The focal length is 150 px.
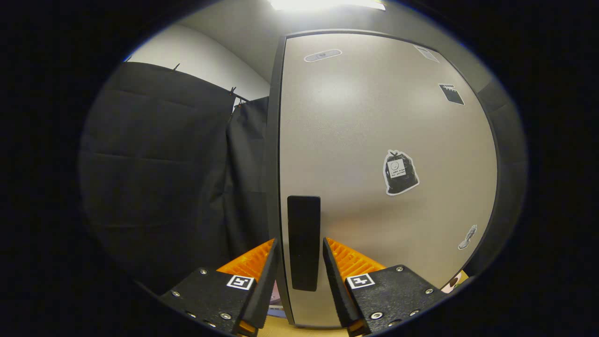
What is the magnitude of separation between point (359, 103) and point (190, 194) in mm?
936

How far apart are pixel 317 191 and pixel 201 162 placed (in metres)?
0.892

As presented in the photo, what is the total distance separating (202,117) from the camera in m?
0.771

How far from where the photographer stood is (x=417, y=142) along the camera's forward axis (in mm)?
133

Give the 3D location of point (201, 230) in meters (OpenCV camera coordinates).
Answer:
(-0.618, 0.417, 0.723)

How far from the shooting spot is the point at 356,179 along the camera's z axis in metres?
0.154

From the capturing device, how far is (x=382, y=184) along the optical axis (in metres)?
0.143

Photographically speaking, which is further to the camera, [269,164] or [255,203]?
[255,203]

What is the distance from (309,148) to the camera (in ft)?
0.551

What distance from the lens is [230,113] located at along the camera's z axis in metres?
0.992

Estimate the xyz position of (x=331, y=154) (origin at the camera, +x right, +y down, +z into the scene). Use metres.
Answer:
(0.035, -0.023, 0.162)

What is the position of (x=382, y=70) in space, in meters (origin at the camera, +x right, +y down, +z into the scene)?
(0.119, -0.167, 0.142)

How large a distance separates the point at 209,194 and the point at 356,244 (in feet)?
3.027

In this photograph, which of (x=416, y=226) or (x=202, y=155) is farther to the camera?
(x=202, y=155)

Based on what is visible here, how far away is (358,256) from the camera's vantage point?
0.093 m

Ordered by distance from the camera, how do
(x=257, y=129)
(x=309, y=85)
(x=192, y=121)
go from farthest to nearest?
(x=257, y=129), (x=192, y=121), (x=309, y=85)

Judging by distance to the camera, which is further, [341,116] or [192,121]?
[192,121]

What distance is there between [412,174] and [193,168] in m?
0.972

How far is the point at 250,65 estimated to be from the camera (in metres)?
1.450

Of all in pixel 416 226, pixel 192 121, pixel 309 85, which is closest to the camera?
pixel 416 226

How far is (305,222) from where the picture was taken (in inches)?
5.19

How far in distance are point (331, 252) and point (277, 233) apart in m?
0.077

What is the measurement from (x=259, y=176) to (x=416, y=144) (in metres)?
0.851
